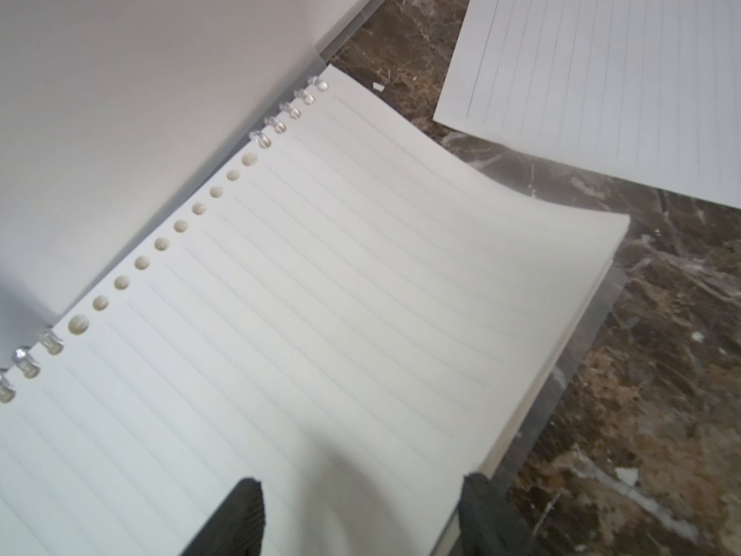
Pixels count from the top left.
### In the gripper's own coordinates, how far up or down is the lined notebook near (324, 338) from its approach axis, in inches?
up: 0.4

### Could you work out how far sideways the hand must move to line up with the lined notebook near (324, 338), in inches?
left: 0.6

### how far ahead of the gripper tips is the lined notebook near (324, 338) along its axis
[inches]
2.0

